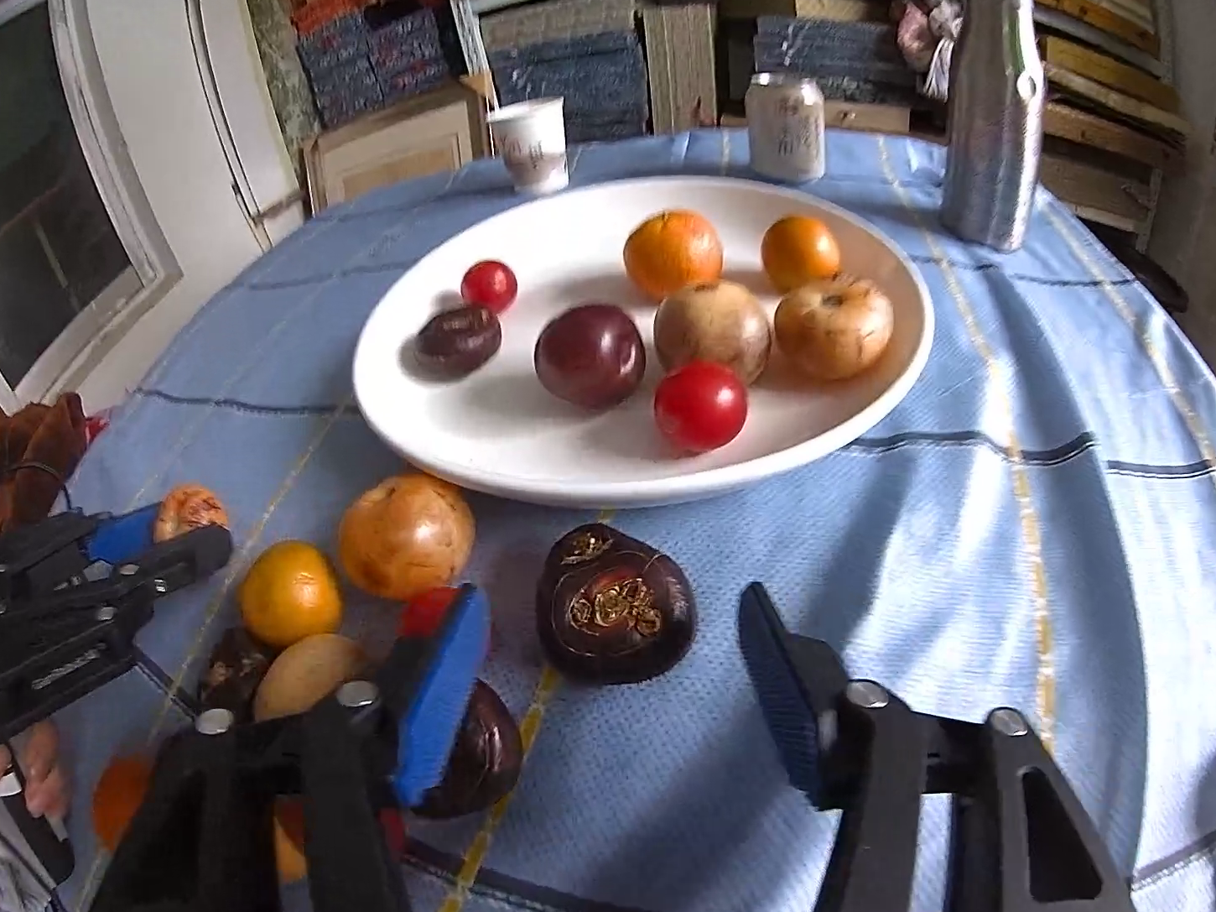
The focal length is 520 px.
Q: If only the right half of the picture were kept, would the part of the white plate near (889, 386) be cropped out? Format: JSON
A: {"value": "no"}
Q: Would panning the wrist camera slightly right bring the white plate near (889, 386) nearer the image centre? Format: JSON
A: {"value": "yes"}
